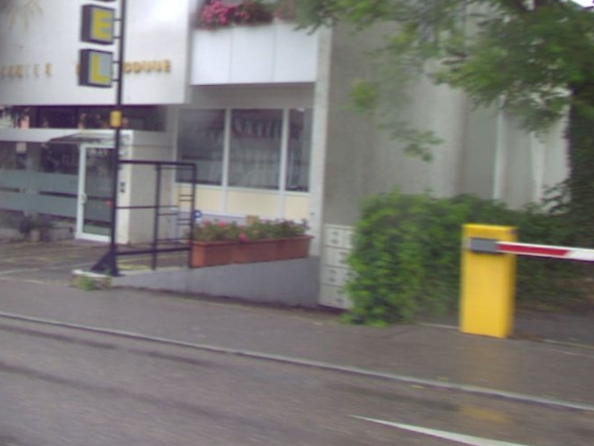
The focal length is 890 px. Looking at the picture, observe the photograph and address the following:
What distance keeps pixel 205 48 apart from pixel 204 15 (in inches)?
27.5

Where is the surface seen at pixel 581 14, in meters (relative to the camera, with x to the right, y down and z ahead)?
(3.69, -2.74, 13.20)

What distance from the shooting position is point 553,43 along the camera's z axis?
11.9 meters

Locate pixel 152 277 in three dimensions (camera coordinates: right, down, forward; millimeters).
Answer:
(-2118, 805, 13190)

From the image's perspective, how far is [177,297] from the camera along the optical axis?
42.6 ft

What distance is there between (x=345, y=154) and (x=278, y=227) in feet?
8.34

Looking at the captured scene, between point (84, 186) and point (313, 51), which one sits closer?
point (313, 51)

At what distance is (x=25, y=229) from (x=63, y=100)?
320cm

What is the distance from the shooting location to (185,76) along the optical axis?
1892 centimetres

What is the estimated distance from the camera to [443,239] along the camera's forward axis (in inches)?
433

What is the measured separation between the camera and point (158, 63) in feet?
62.8

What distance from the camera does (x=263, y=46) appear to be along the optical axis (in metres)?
18.1

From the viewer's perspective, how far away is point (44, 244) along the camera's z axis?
1954 cm

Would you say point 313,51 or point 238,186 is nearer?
point 313,51

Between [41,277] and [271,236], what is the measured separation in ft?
14.2

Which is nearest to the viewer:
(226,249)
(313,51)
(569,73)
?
(569,73)

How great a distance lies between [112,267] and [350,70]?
6.00 m

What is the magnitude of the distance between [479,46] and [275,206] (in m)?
9.09

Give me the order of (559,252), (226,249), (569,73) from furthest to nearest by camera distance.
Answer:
(226,249) > (569,73) > (559,252)

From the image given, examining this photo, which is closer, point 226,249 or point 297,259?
point 226,249

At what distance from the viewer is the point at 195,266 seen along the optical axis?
639 inches

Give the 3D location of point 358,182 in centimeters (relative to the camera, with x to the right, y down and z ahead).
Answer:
(113, -78, 1836)

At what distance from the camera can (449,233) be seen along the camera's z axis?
11.0 meters
